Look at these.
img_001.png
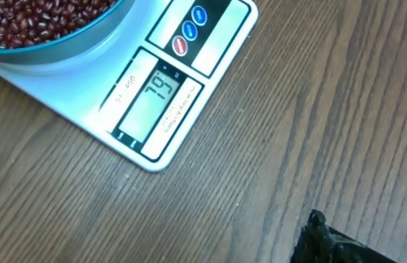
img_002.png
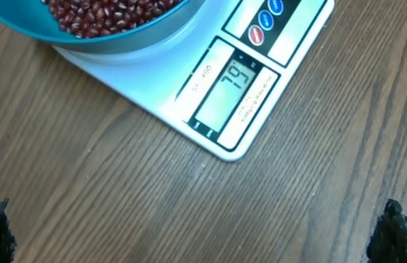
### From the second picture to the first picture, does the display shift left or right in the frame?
left

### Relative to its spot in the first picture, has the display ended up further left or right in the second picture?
right

